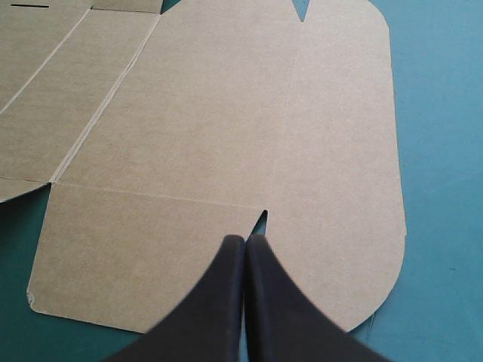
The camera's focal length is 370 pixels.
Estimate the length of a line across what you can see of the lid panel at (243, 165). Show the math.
Real size ≈ 27.6 cm
Edge pixels: (69, 165), (398, 165)
Apparent size = 398 - 69 = 329 px
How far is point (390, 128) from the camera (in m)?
0.334
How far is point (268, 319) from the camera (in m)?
0.073
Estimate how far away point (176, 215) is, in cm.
28.6
